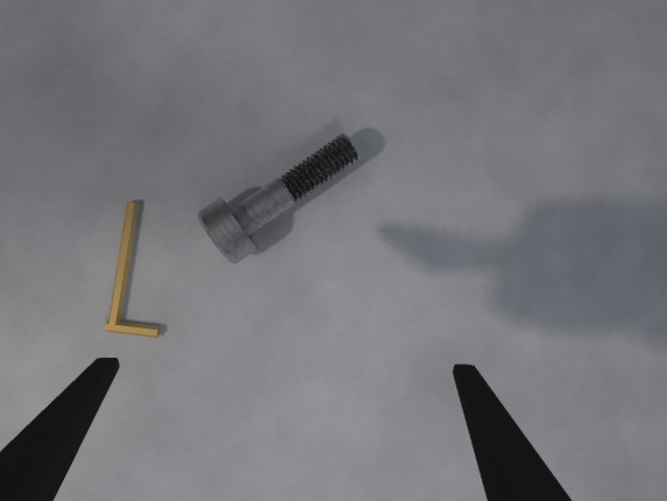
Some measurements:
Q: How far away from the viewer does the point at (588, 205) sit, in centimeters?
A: 26.2
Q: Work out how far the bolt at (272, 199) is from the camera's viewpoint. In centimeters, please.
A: 22.1
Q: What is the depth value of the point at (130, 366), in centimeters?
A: 23.6
